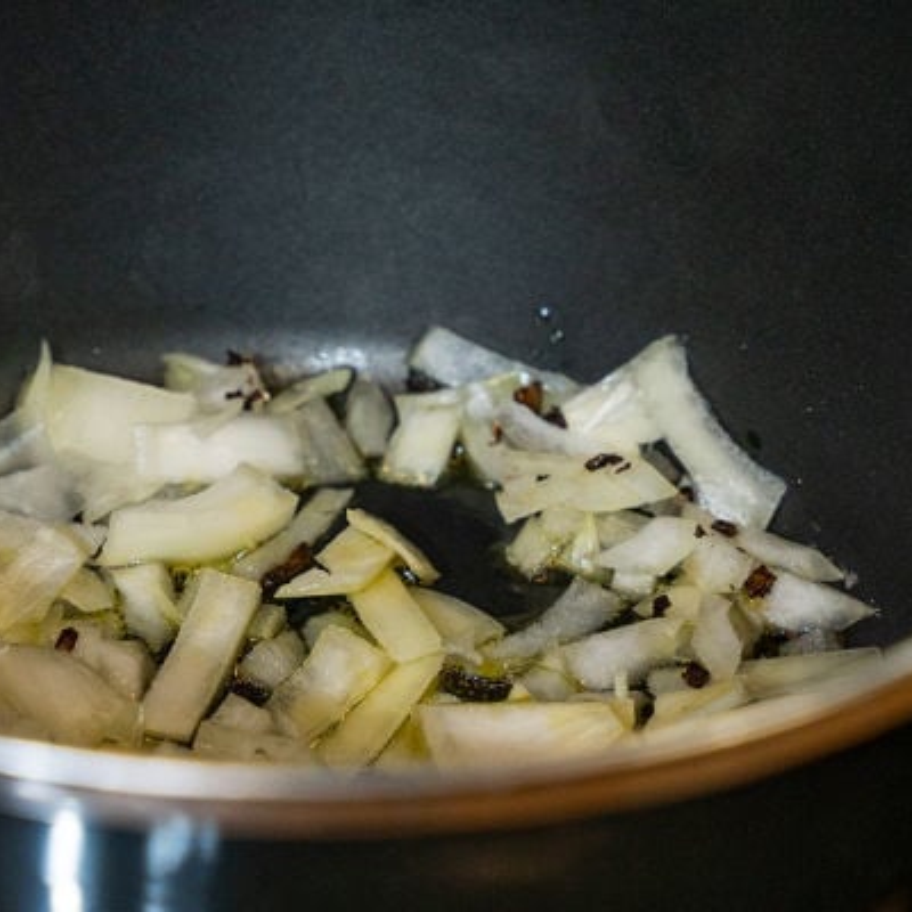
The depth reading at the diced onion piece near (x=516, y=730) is 14.5 inches.
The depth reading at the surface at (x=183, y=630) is 15.5 inches.
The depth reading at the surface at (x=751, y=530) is 16.6 inches.
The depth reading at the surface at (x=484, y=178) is 17.3 inches.
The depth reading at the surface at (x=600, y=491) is 16.6 inches.
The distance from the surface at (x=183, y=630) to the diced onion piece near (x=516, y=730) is 1.9 inches.
